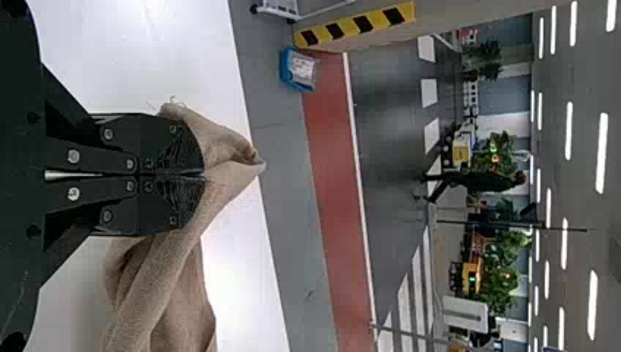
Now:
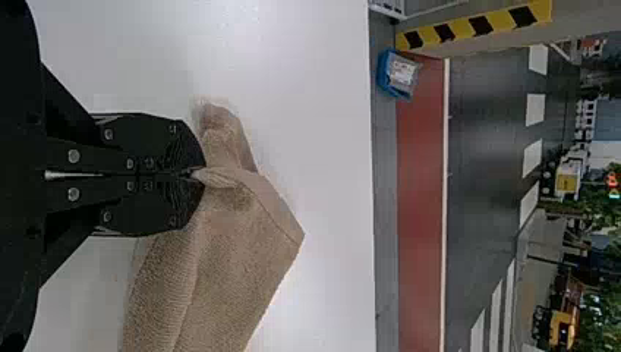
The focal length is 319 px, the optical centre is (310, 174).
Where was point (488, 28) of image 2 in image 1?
[369, 26]
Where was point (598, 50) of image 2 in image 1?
[473, 39]
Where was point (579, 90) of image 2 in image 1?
[462, 73]
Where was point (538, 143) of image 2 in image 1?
[435, 121]
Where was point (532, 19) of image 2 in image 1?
[401, 19]
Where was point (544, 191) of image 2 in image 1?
[445, 162]
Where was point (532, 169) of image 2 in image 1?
[433, 144]
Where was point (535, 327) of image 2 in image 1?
[451, 280]
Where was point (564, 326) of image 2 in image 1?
[472, 274]
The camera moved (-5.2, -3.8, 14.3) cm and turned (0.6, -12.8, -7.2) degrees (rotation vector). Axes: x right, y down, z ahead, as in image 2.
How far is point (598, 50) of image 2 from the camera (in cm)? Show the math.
Same point in image 1: (473, 39)
Lens distortion: small
Corrected for the turn = (473, 39) rotated by (-0.6, 12.8, 7.2) degrees = (595, 51)
Shift in x = 595 - 598 = -3 px, too small to triangulate
Estimated depth ≈ 1039.0 cm
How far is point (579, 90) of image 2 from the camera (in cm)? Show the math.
Same point in image 1: (462, 73)
Lens distortion: small
Corrected for the turn = (462, 73) rotated by (-0.6, 12.8, 7.2) degrees = (575, 89)
Shift in x = 575 - 579 = -4 px, too small to triangulate
Estimated depth ≈ 1113.5 cm
